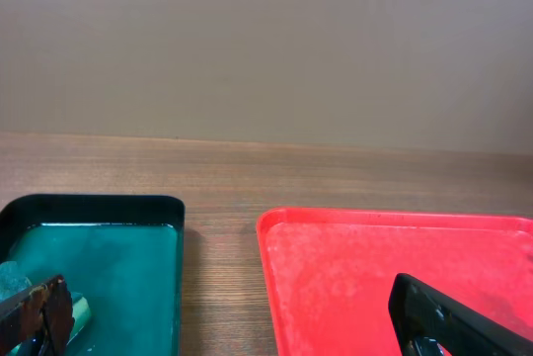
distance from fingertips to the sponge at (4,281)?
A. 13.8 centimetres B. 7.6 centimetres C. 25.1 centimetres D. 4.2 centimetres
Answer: C. 25.1 centimetres
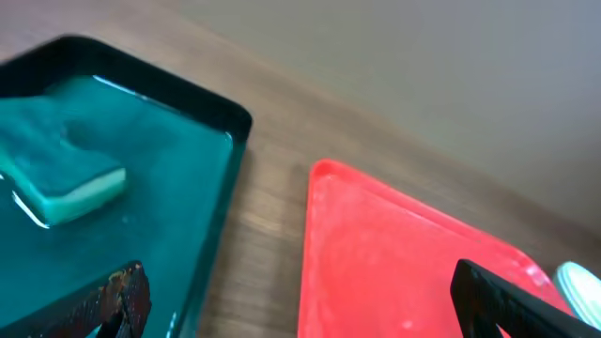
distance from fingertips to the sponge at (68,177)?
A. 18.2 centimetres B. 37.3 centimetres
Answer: A. 18.2 centimetres
